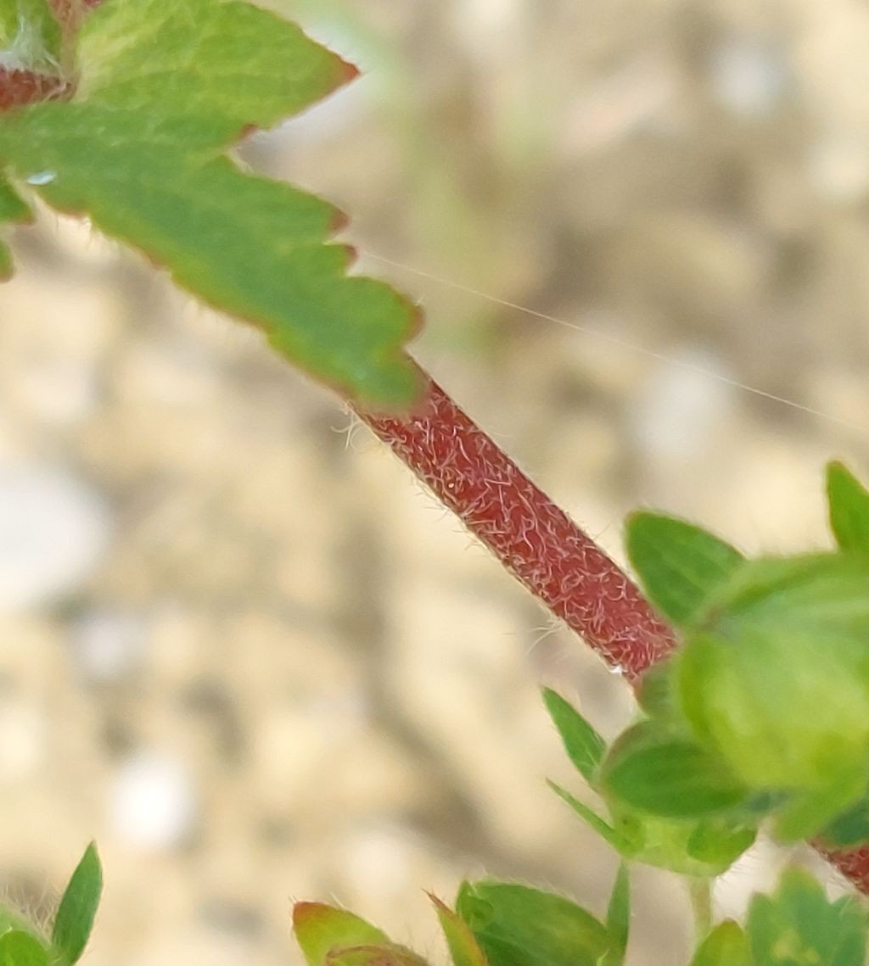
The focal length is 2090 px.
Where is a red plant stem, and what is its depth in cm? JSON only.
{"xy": [526, 533], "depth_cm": 6.6}
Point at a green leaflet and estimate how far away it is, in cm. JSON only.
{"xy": [668, 775], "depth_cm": 6.3}
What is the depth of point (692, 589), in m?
0.068
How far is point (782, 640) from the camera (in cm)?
5.7
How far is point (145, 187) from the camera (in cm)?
5.9
